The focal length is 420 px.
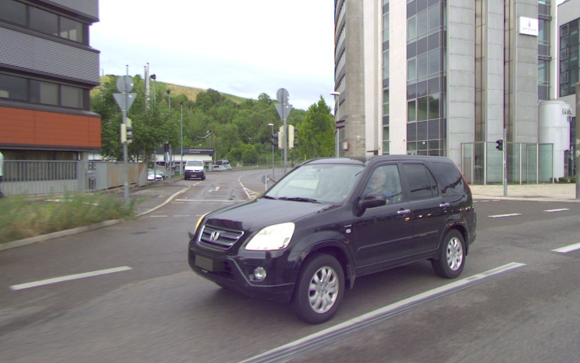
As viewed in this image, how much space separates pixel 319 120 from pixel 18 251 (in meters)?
37.9

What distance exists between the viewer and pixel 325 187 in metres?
6.46

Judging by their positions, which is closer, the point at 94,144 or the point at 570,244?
the point at 570,244

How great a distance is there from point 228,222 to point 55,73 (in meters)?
24.0

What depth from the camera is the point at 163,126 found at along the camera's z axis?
29618 millimetres

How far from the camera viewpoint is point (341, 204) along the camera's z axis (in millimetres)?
4501

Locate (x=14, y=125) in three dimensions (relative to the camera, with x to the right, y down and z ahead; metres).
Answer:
(-14.62, -2.86, 21.82)

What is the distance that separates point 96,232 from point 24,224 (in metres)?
1.47

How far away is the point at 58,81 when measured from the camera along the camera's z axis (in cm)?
2424

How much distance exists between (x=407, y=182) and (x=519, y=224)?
7.24m

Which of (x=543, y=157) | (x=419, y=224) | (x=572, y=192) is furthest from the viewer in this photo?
(x=543, y=157)

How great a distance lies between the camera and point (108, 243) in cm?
826

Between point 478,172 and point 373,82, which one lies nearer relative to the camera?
point 478,172

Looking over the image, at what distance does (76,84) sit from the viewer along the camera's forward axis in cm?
2537

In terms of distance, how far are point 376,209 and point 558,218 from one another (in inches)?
399

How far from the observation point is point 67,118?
80.3ft

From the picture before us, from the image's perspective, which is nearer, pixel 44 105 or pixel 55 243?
pixel 55 243

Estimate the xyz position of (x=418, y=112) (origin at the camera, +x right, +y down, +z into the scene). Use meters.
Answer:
(10.93, -5.66, 35.62)

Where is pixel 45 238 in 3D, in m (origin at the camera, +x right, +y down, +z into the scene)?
(-5.06, 1.12, 8.63)

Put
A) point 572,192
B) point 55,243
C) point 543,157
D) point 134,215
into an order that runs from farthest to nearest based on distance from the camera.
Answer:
point 543,157 → point 572,192 → point 134,215 → point 55,243

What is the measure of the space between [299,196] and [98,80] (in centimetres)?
2535

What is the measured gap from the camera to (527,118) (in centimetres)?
3423

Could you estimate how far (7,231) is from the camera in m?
8.19
